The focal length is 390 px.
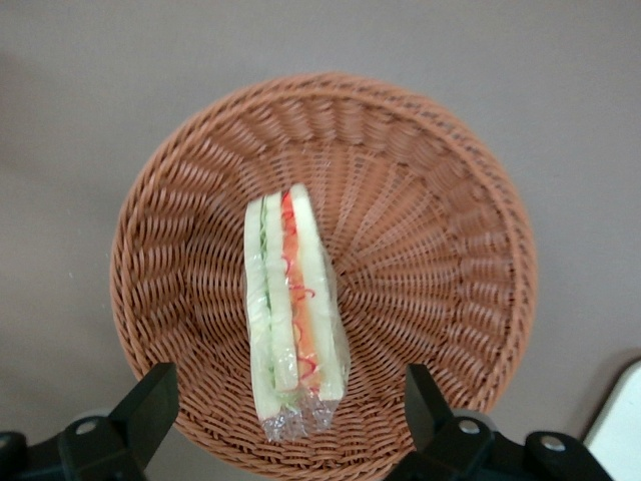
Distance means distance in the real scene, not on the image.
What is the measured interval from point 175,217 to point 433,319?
21.3cm

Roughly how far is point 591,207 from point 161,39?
0.362 meters

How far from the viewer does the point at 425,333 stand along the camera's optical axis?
311 millimetres

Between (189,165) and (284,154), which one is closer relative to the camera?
(189,165)

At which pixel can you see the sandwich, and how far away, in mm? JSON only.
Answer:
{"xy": [291, 300], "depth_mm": 225}

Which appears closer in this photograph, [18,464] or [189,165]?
[18,464]

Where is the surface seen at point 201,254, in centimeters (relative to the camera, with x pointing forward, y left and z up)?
(30.8, 9.6, -0.7)

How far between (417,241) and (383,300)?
0.176 feet

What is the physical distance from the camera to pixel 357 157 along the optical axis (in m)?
0.295

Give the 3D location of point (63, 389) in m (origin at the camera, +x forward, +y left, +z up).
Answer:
(0.339, 0.228, -0.126)

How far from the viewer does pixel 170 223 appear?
285 millimetres

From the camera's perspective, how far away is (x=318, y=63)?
0.296 meters

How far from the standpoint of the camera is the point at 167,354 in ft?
0.970

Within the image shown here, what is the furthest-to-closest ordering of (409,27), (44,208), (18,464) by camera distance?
1. (44,208)
2. (409,27)
3. (18,464)

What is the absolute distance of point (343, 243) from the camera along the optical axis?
303 millimetres

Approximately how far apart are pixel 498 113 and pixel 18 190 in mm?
387

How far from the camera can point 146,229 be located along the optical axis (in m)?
0.271

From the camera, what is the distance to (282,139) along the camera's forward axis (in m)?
0.289
